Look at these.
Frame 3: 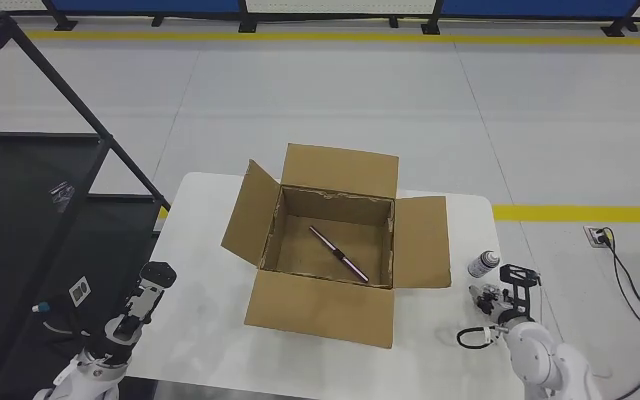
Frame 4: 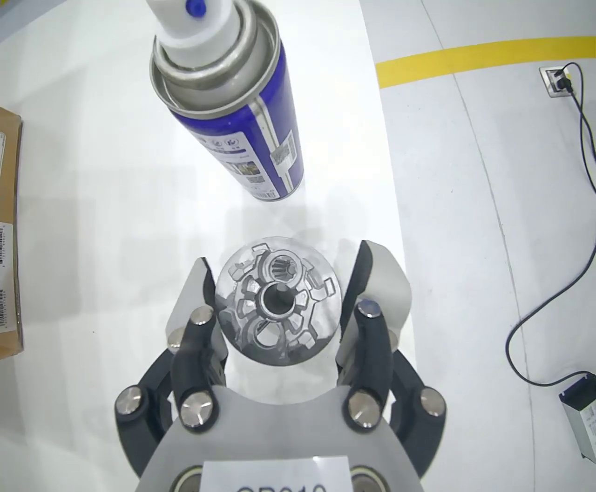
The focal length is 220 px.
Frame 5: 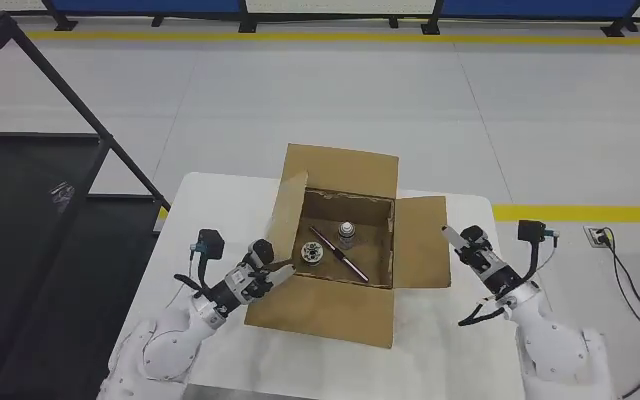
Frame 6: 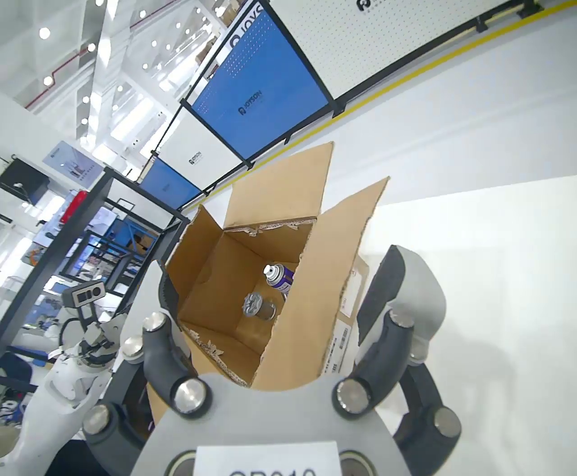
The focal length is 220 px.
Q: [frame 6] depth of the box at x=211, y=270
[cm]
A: The z-distance from the camera to the box at x=211, y=270 is 49.5 cm.
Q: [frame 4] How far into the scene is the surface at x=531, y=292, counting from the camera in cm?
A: From the lens, the surface at x=531, y=292 is about 60.7 cm away.
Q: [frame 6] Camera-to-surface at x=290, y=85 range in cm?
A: From the look of it, the surface at x=290, y=85 is 199.4 cm from the camera.
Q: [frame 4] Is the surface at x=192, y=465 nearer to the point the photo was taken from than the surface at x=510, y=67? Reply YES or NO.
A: YES
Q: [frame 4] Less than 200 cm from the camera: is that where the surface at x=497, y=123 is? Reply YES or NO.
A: YES
